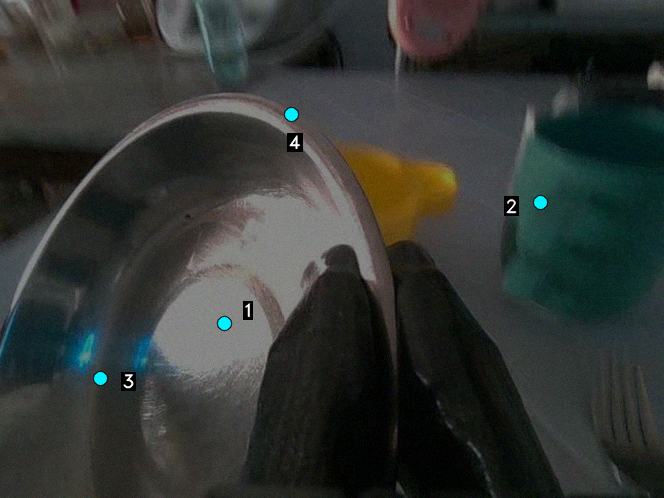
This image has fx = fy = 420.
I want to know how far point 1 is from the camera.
13.8cm
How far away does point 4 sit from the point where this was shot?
10.6cm
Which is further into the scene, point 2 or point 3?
point 2
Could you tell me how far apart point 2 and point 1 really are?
14.8cm
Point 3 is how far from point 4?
12.7cm
